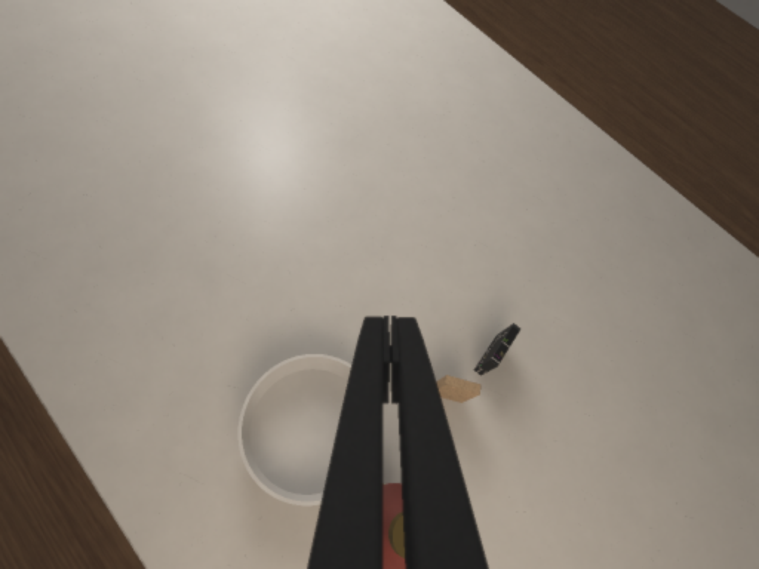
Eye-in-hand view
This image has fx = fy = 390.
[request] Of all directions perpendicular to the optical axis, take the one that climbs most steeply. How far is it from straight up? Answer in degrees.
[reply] 61
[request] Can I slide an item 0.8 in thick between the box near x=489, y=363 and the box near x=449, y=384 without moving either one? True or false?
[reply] true
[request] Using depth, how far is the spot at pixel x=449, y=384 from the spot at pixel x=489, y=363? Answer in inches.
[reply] 2.7
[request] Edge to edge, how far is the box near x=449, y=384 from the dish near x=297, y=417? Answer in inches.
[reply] 2.9
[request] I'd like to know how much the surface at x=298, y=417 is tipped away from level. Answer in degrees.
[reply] 0
